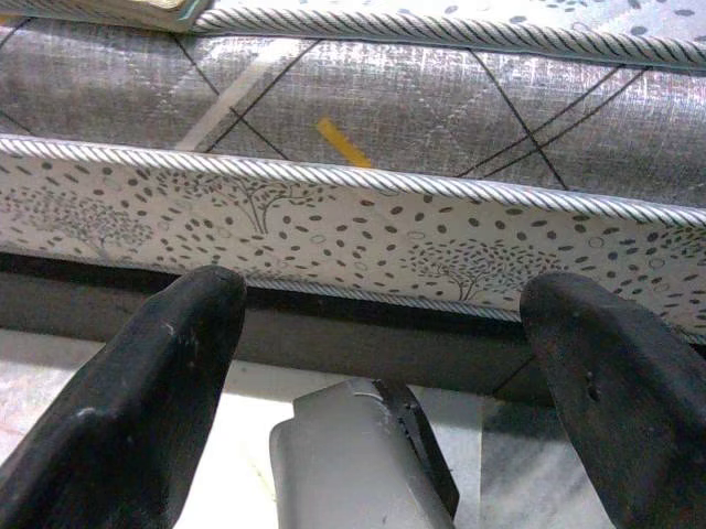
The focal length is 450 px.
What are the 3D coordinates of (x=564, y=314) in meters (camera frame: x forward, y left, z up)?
(0.083, -0.038, -0.009)

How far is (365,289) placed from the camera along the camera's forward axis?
33.5cm

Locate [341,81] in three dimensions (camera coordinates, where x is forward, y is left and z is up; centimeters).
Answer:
(20.0, 0.7, 8.4)

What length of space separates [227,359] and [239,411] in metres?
0.436

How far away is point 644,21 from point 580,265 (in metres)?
0.126

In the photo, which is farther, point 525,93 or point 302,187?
point 302,187

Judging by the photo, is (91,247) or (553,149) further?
(91,247)

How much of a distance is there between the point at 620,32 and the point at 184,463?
21.8 cm

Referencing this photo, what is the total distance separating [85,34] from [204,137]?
69 mm

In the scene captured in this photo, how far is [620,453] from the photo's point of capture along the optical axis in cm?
6.7

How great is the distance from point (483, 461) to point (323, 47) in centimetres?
44.4

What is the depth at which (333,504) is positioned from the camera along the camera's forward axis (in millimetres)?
163

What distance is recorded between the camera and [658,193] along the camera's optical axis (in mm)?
205

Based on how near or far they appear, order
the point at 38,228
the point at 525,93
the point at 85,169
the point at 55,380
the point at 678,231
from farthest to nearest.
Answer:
1. the point at 55,380
2. the point at 38,228
3. the point at 85,169
4. the point at 678,231
5. the point at 525,93

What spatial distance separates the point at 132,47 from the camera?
0.684 ft

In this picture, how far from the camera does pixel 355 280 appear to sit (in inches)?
12.79

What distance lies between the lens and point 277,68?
201mm

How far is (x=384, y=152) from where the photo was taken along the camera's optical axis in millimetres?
217

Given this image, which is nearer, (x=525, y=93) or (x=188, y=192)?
(x=525, y=93)

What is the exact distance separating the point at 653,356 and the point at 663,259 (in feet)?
0.724

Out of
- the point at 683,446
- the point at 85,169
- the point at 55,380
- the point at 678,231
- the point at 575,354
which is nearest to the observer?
the point at 683,446

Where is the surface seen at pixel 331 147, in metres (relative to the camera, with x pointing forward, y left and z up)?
(0.220, 0.012, 0.059)

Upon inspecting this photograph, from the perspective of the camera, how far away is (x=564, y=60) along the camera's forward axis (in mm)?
186
